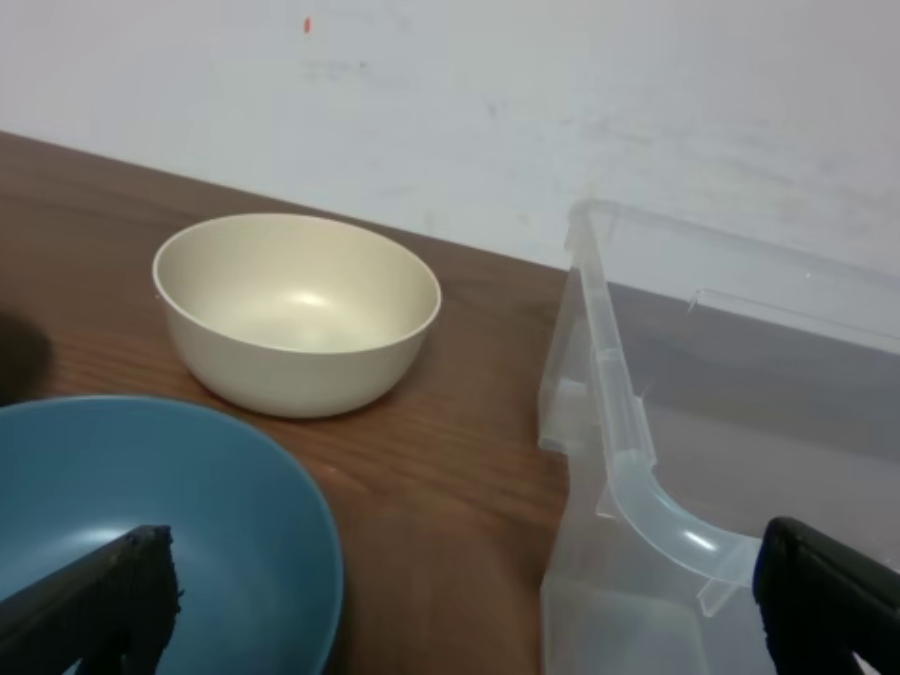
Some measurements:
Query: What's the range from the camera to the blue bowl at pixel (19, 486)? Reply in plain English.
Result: Somewhere near 246 mm.
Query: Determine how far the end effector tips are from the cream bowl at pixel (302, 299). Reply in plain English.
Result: I'd put it at 366 mm.
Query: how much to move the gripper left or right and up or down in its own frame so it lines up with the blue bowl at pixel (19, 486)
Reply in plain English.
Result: The sideways and vertical offset from the gripper's axis to the blue bowl at pixel (19, 486) is 177 mm to the left and 90 mm down.
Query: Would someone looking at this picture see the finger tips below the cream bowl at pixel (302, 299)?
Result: Yes.
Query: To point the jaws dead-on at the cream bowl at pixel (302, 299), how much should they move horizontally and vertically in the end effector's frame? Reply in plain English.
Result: Move the gripper 109 mm to the left and 95 mm down.
